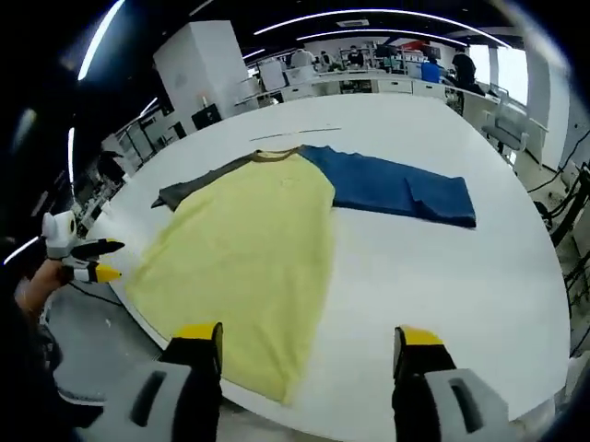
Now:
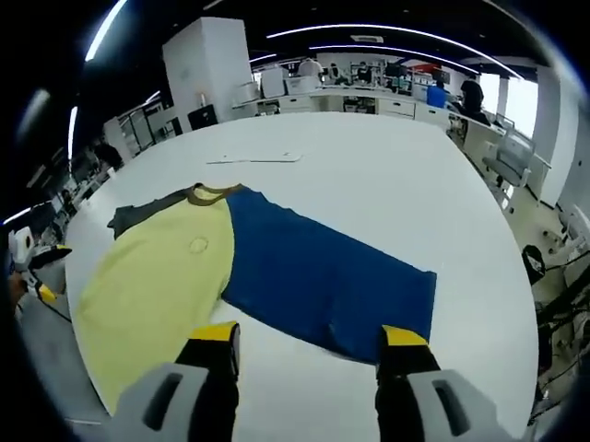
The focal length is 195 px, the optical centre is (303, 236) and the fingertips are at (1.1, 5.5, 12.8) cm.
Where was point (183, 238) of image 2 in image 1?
[268, 183]
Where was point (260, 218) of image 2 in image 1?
[337, 161]
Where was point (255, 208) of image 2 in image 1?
[329, 156]
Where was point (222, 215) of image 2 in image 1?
[302, 162]
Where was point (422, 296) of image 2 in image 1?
[460, 192]
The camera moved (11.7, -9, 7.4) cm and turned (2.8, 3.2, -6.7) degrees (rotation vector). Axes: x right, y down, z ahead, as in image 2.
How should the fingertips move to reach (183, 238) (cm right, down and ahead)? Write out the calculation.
Same point in image 1: (268, 183)
Lens distortion: too large to triangulate
Estimated depth: about 25.8 cm
Right of the camera: about -18.4 cm
Down from the camera: about 0.4 cm
From the fingertips = (right, down, depth) - fingertips = (-18.4, 0.4, 25.8) - (1.1, 5.5, 12.8) = (-19.5, -5.1, 13.0) cm
Between the fingers? no
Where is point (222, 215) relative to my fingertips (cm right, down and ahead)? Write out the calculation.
Same point in image 1: (302, 162)
Lens distortion: too large to triangulate
Estimated depth: about 28.2 cm
Right of the camera: about -12.6 cm
Down from the camera: about -3.2 cm
From the fingertips = (right, down, depth) - fingertips = (-12.6, -3.2, 28.2) - (1.1, 5.5, 12.8) = (-13.7, -8.7, 15.4) cm
Between the fingers? no
